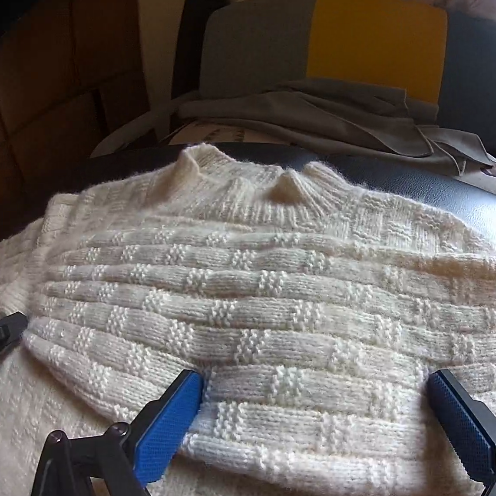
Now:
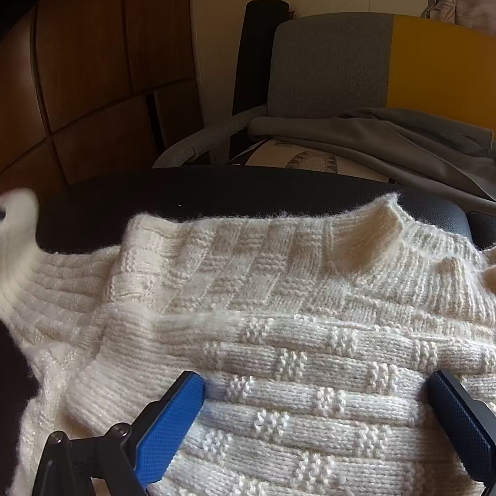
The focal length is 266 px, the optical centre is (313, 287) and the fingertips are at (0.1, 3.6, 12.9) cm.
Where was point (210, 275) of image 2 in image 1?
[86, 221]
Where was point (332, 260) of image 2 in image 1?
[149, 197]
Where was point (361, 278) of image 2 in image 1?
[161, 205]
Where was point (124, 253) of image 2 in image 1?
[44, 222]
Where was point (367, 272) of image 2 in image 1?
[166, 200]
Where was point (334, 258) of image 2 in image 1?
[151, 195]
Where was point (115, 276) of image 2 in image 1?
[39, 236]
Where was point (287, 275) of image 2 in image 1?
[123, 212]
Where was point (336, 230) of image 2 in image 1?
[158, 177]
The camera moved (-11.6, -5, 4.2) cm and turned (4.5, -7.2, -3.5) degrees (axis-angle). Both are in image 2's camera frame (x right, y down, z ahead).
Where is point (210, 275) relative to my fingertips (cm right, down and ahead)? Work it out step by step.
In image 1: (86, 221)
Lens distortion: too large to triangulate
Depth by eye ≈ 15.3 cm
Right of the camera ≈ -6.3 cm
Down from the camera ≈ -0.7 cm
From the fingertips = (right, down, depth) − fingertips = (-6.3, -0.7, 15.3) − (0.1, 3.6, 12.9) = (-6.4, -4.3, 2.4) cm
Between the fingers? no
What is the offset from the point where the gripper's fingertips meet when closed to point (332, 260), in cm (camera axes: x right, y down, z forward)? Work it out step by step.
In image 1: (149, 197)
Lens distortion: too large to triangulate
Depth by eye ≈ 15.4 cm
Right of the camera = (x − centre x) × depth / focal length = (332 − 313) × 15.4 / 266 = 1.1 cm
Down from the camera = (y − centre y) × depth / focal length = (260 − 287) × 15.4 / 266 = -1.6 cm
From the fingertips = (right, down, depth) − fingertips = (1.1, -1.6, 15.4) − (0.1, 3.6, 12.9) = (1.0, -5.2, 2.5) cm
Between the fingers? no
